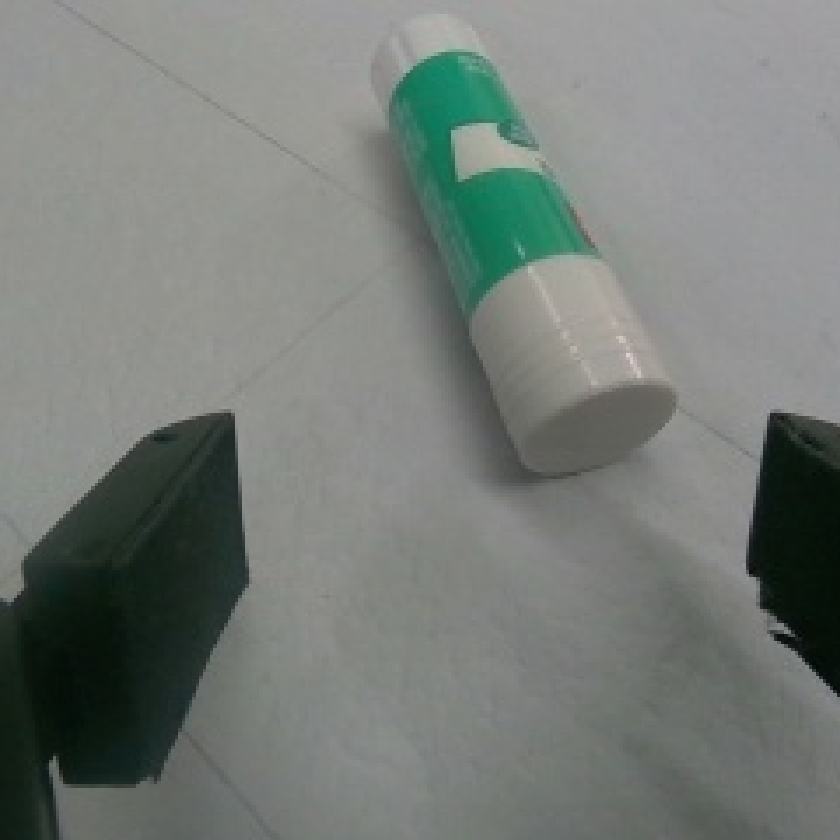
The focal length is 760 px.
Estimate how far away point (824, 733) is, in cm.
10.7
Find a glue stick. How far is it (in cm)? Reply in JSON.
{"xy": [582, 386], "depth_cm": 10.8}
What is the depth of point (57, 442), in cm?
13.5
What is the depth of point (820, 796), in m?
0.103
